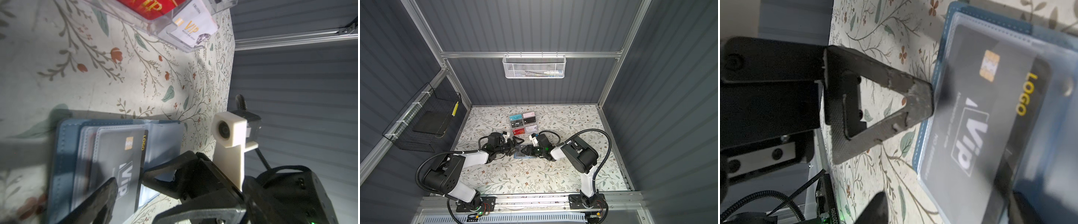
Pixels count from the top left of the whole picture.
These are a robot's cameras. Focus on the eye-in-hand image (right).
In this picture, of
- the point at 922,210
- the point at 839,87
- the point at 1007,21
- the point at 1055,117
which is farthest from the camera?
the point at 922,210

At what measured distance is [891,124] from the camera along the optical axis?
13.3 cm

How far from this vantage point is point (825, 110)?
0.543 ft

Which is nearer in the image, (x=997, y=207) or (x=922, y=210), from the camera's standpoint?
(x=997, y=207)

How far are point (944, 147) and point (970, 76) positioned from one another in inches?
1.57

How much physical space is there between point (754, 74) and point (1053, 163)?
13.5 centimetres

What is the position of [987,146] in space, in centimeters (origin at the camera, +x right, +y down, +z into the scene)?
(3.7, 1.3, 10.2)

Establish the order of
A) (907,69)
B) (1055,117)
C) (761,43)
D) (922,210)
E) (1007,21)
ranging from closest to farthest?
(1055,117), (1007,21), (761,43), (922,210), (907,69)

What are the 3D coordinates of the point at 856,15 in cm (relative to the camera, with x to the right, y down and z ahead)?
(-5.7, -12.6, 34.6)

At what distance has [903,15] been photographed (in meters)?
0.205

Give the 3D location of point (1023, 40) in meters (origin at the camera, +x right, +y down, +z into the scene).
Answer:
(0.046, -0.025, 0.083)

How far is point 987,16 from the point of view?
108 mm

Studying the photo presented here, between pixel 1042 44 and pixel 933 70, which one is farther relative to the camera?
pixel 933 70

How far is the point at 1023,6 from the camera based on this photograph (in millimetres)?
93

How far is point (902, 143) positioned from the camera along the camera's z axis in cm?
20.9

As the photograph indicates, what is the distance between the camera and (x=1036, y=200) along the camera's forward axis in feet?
0.274

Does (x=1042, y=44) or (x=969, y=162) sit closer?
(x=1042, y=44)

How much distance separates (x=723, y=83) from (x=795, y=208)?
1.275 feet

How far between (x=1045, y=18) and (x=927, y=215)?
0.450 ft

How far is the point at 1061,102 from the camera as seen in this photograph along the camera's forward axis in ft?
0.235

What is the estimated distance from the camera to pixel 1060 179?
75mm

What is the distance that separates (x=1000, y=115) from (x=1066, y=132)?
27 millimetres

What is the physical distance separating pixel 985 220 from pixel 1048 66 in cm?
6.6
